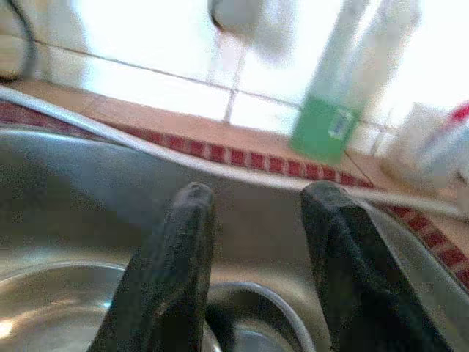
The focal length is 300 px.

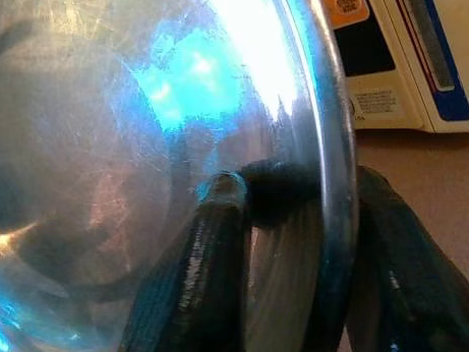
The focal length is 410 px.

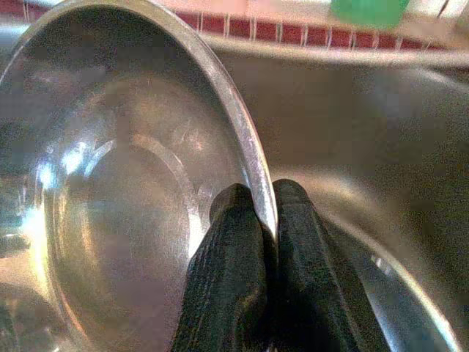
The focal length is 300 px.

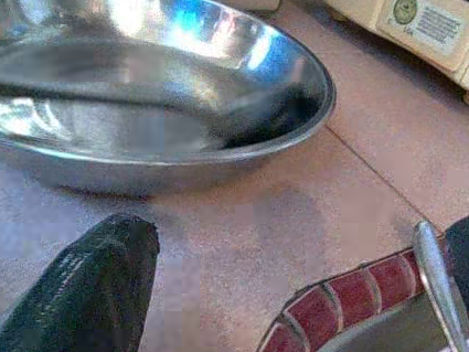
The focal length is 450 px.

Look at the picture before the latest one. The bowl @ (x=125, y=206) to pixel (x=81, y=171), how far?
A string stretched from the bowl @ (x=125, y=206) to pixel (x=81, y=171) would measure 3.7 centimeters.
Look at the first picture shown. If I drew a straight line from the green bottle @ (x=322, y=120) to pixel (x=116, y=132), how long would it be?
The green bottle @ (x=322, y=120) and pixel (x=116, y=132) are 19.4 centimeters apart.
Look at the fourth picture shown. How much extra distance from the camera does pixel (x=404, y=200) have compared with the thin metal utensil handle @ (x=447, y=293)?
Along the viewing axis, pixel (x=404, y=200) lies beyond the thin metal utensil handle @ (x=447, y=293) by 3.6 centimeters.
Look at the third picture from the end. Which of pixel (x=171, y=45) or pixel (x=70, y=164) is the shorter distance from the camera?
Between pixel (x=171, y=45) and pixel (x=70, y=164), the one closer to the camera is pixel (x=171, y=45).
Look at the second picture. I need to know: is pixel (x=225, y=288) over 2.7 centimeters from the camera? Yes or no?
yes
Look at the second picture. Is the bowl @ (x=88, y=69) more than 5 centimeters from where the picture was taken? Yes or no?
yes
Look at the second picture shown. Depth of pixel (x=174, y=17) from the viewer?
The depth of pixel (x=174, y=17) is 10.6 centimeters.
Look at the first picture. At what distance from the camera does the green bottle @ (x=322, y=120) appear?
The green bottle @ (x=322, y=120) has a depth from the camera of 29.6 centimeters.
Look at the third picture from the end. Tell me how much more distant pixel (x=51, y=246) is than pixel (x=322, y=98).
The distance from the camera to pixel (x=51, y=246) exceeds that to pixel (x=322, y=98) by 8.1 centimeters.
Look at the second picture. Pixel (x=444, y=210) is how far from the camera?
Along the camera's viewing axis, pixel (x=444, y=210) is 20.4 centimeters out.
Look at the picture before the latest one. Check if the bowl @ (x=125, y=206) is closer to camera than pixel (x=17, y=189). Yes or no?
yes
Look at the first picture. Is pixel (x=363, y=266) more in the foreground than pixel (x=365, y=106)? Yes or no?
yes
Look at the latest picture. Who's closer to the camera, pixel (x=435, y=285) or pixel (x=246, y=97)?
In the comparison between pixel (x=435, y=285) and pixel (x=246, y=97), the closer to the camera is pixel (x=435, y=285).
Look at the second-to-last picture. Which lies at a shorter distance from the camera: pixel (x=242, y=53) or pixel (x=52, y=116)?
Measured from the camera, the closer of pixel (x=242, y=53) and pixel (x=52, y=116) is pixel (x=52, y=116).
